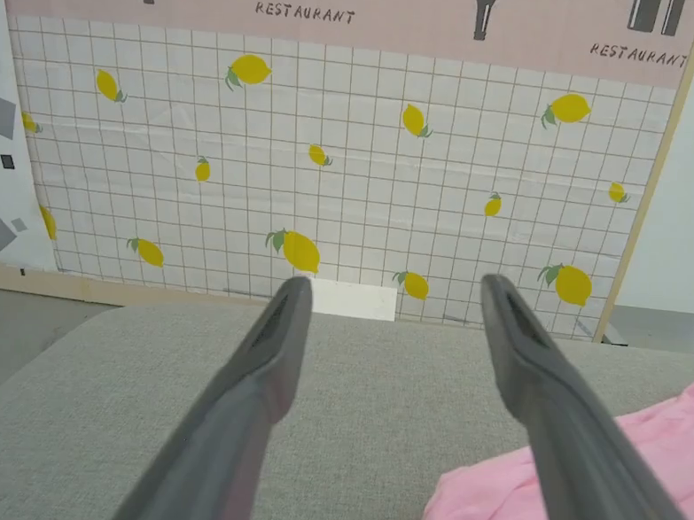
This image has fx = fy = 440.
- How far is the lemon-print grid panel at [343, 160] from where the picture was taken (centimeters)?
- about 85.8 centimeters
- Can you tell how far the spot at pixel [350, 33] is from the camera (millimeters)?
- about 764 millimeters
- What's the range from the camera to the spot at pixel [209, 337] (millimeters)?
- about 404 millimeters
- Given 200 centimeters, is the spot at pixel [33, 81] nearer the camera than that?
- yep
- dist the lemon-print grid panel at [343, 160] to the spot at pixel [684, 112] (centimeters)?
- about 72.6 centimeters
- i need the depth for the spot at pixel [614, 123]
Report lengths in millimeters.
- about 761 millimeters
